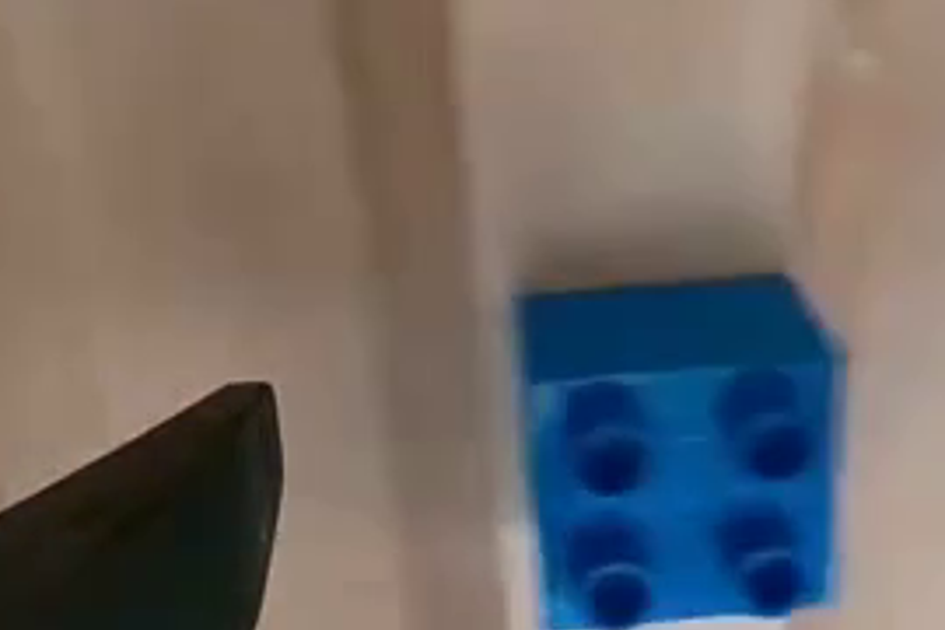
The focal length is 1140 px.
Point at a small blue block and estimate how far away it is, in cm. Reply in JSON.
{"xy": [677, 369], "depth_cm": 10.9}
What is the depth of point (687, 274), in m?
0.126
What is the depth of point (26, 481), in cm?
13.1
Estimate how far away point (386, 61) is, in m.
0.115
